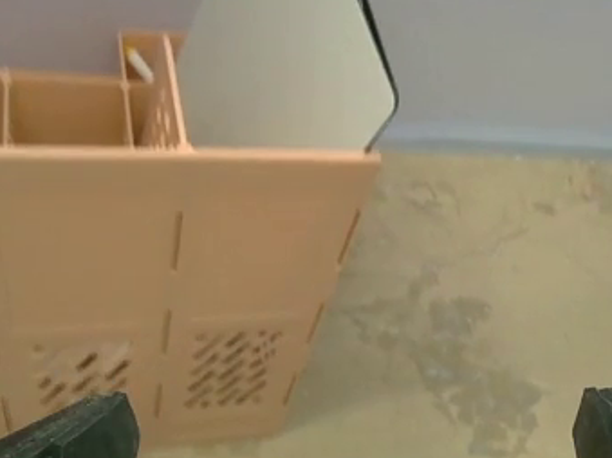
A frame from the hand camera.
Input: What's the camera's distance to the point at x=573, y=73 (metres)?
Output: approx. 0.756 m
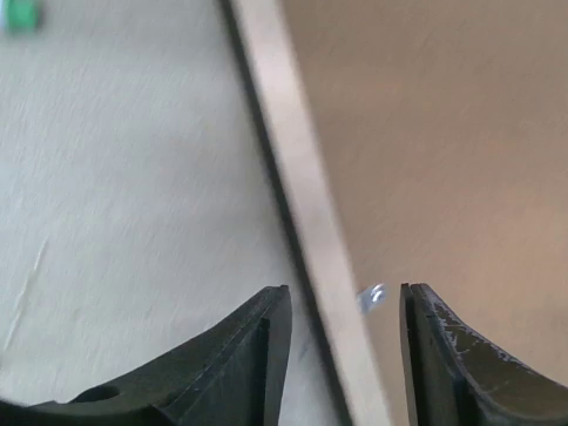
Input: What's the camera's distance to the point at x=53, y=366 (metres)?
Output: approx. 0.178 m
